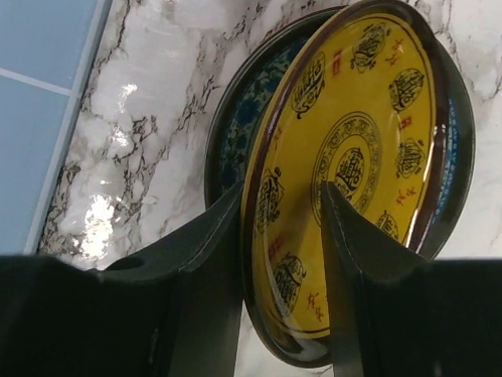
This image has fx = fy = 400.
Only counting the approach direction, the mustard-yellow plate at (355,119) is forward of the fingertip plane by 1.6 inches.
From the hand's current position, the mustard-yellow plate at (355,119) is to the right.
